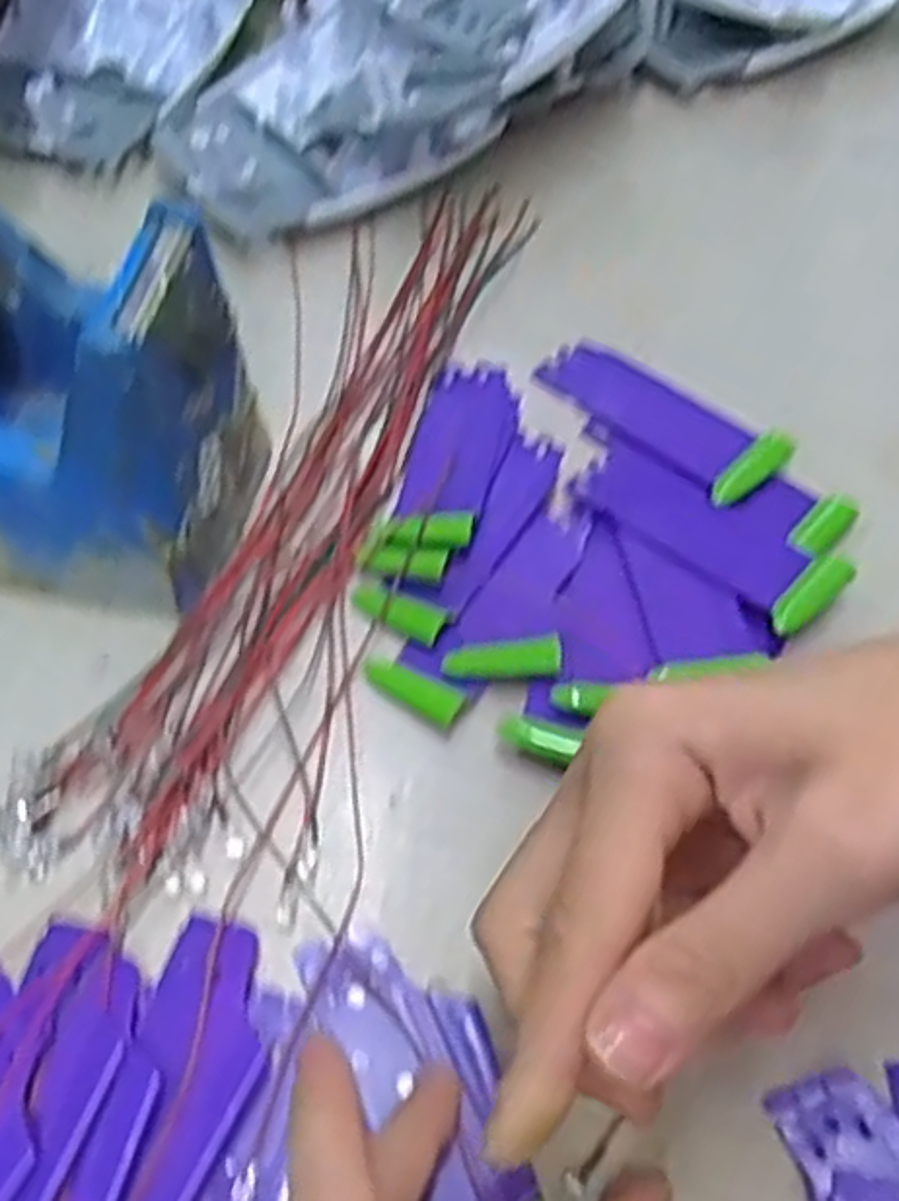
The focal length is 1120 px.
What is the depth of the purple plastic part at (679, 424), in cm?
34.9
